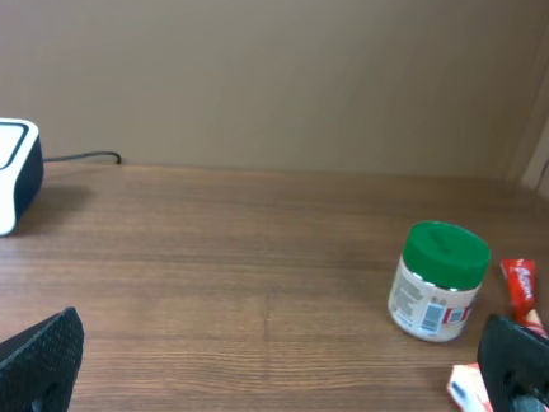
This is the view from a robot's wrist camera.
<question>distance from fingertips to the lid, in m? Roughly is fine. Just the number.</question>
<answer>0.27</answer>
